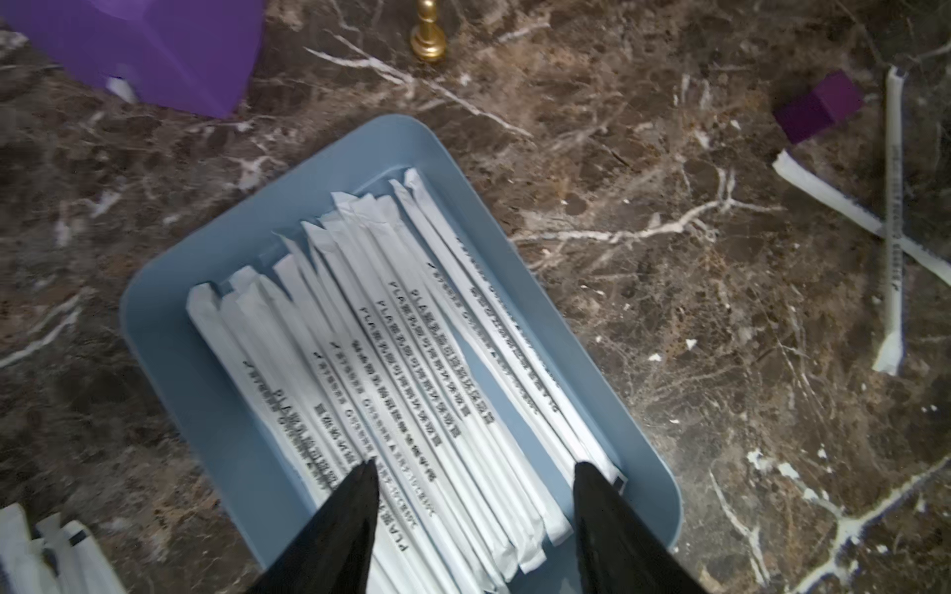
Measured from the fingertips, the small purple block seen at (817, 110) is 13 in away.
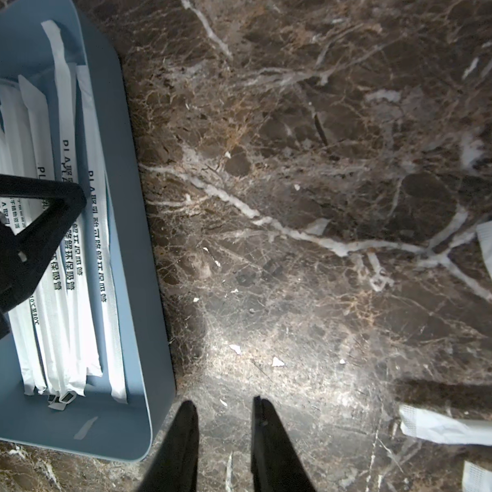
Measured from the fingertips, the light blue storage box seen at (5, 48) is 10 in away.
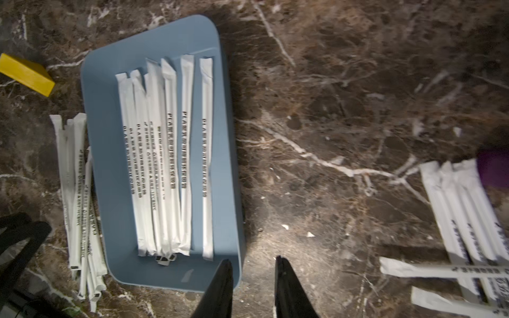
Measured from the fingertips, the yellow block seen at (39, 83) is 17 in away.
